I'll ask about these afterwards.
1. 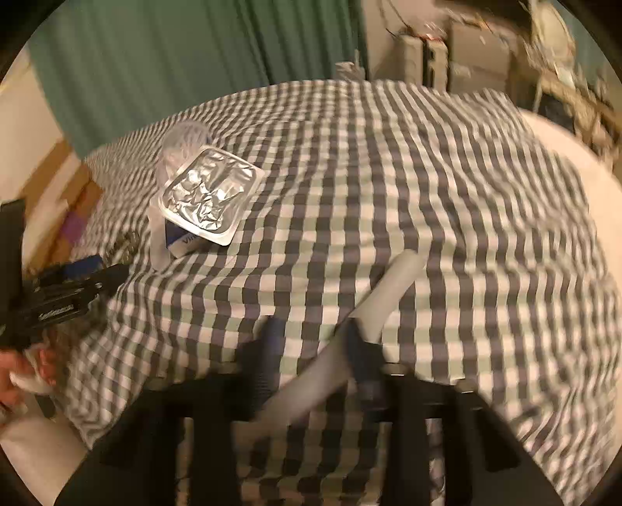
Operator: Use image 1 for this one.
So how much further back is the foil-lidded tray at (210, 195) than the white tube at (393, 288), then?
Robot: 41 mm
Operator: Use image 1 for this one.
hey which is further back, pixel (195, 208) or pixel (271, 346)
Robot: pixel (195, 208)
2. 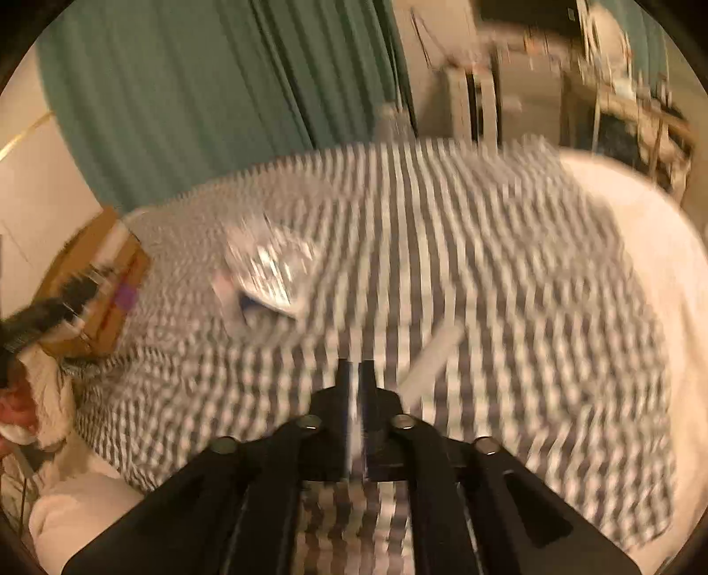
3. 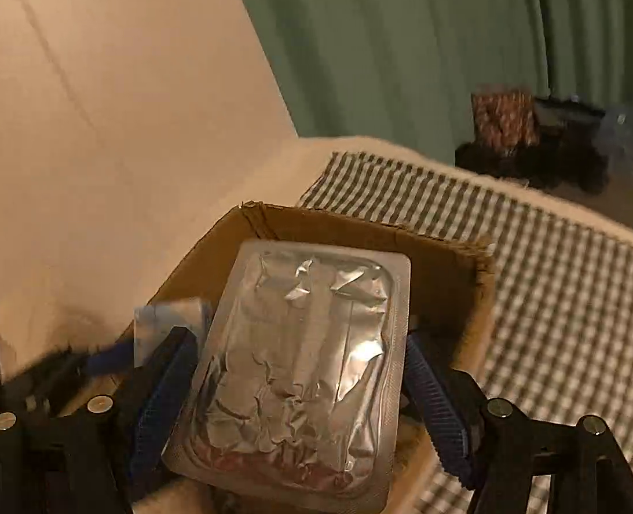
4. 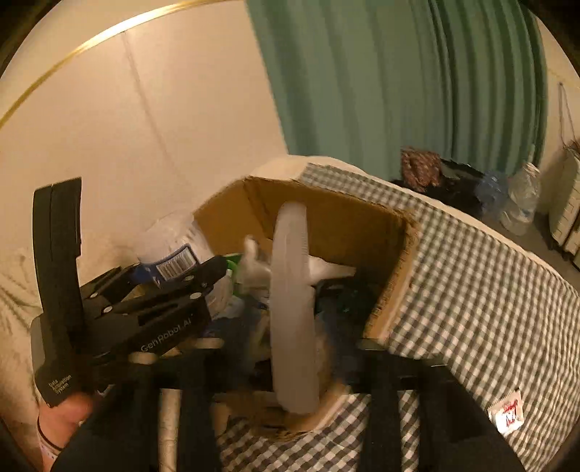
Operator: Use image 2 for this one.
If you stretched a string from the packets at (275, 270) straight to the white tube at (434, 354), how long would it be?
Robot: 159 mm
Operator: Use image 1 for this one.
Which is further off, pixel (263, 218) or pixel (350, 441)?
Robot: pixel (263, 218)
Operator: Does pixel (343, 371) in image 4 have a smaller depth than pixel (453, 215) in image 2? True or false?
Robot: true
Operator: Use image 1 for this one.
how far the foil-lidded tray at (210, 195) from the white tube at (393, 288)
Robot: 140 mm
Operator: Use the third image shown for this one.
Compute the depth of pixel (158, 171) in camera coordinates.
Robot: 534 mm
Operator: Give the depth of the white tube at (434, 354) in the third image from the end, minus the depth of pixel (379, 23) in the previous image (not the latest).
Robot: -563 mm
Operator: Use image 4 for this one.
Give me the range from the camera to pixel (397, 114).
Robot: 970 mm
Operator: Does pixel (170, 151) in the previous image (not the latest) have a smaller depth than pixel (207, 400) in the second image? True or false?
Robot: false
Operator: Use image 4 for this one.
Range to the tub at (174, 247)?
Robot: 150 mm
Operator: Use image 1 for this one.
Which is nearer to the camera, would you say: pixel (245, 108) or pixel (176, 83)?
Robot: pixel (245, 108)
